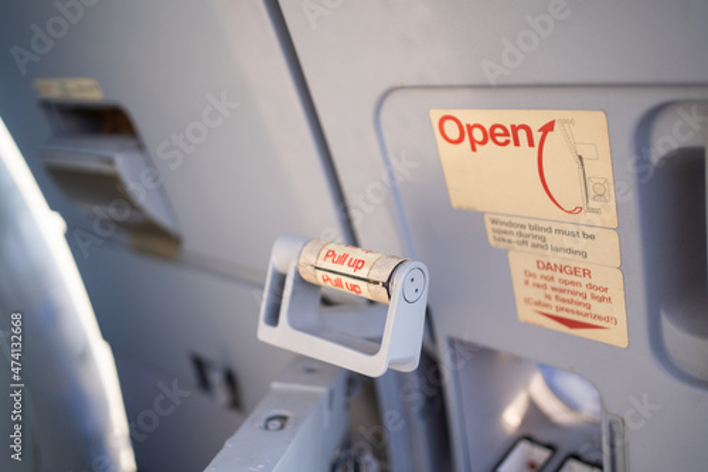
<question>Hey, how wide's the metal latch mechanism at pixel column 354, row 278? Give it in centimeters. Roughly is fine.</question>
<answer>Maybe 14 centimeters.</answer>
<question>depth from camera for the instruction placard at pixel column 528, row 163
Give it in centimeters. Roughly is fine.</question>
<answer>It's roughly 90 centimeters from the lens.</answer>
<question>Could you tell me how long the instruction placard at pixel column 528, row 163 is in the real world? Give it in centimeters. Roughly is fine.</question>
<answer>Roughly 15 centimeters at its longest.</answer>
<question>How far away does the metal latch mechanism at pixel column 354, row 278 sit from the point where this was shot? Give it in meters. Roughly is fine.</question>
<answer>About 0.94 meters from the camera.</answer>
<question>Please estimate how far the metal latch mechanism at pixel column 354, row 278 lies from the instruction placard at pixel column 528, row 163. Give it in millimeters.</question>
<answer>Approximately 178 millimeters.</answer>
